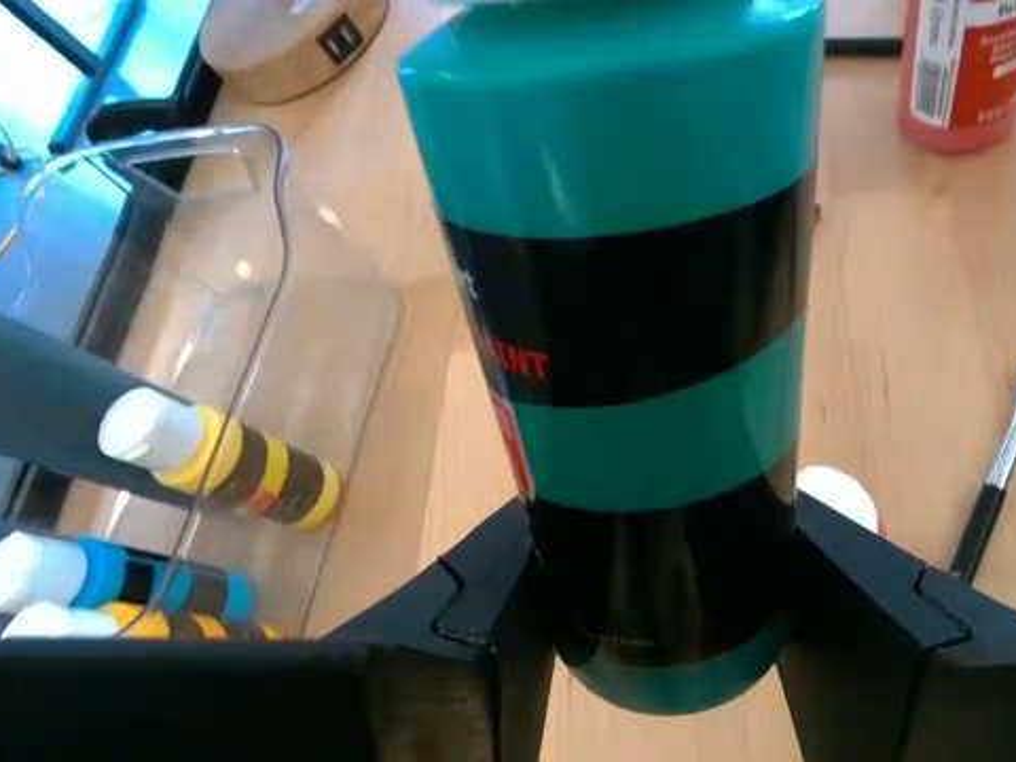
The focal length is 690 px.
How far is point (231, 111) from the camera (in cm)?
50.2
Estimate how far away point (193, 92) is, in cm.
49.9
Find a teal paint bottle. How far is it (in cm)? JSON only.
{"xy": [612, 115], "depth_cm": 5.0}
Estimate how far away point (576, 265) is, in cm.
5.7
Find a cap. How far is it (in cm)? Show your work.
Location: (28, 570)
Opposite edges: (27, 534), (27, 604)
Size in pixels = 604 - 534 = 70 px
Actual size ≈ 2.4 cm
Distance from the camera = focal length * actual size / size in pixels = 690 * 2.4 / 70 = 23.7 cm
